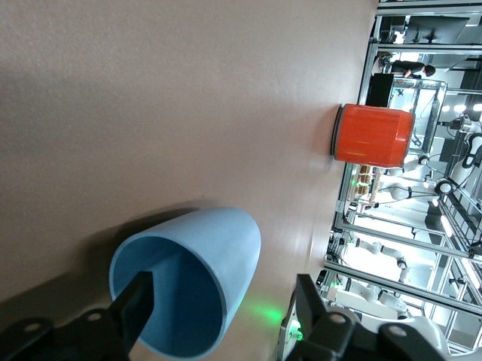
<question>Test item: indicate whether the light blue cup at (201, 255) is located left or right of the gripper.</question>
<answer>left</answer>
